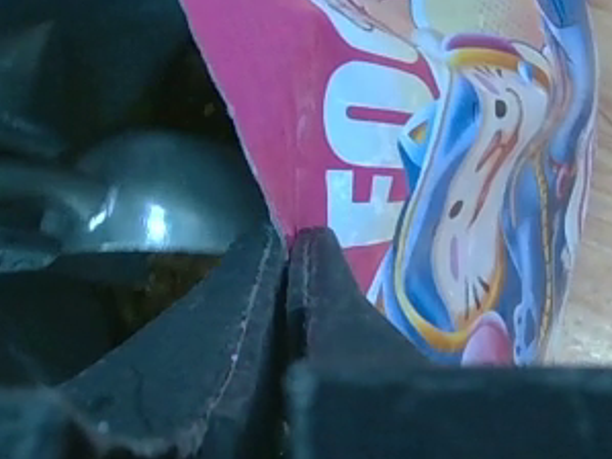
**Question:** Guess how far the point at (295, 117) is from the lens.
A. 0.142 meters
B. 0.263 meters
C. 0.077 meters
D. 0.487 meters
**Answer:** A

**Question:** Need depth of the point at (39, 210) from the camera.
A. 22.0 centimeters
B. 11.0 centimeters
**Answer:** A

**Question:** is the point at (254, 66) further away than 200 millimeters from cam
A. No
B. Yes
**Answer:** A

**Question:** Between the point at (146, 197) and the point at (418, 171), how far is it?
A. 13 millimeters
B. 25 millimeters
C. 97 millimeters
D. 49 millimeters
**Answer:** C

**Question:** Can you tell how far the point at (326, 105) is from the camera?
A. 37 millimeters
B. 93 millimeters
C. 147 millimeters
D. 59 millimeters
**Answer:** C

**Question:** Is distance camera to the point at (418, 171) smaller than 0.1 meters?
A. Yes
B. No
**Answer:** B

